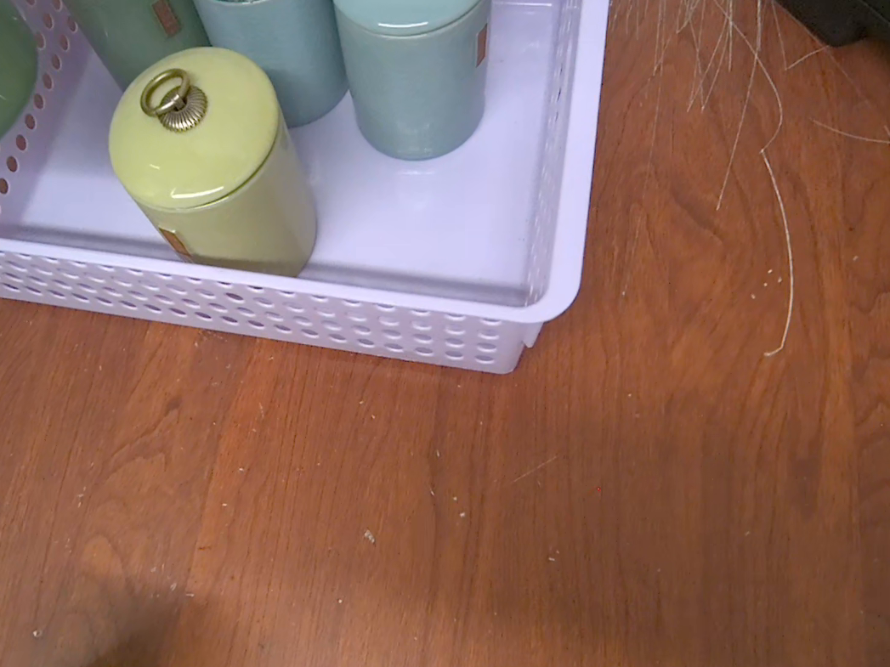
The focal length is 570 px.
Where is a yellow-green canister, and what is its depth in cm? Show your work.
Location: (203, 157)
Endpoints: (135, 200), (291, 143)
Size in pixels = sqrt((291 - 135)^2 + (200 - 143)^2) = 166 px
Actual size ≈ 7.2 cm
Distance from the camera = focal length * actual size / size in pixels = 570 * 7.2 / 166 = 24.7 cm
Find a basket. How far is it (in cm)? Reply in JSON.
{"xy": [441, 271], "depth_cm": 31.3}
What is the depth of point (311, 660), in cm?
26.5
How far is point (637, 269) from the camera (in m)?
0.30
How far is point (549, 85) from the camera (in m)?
0.34
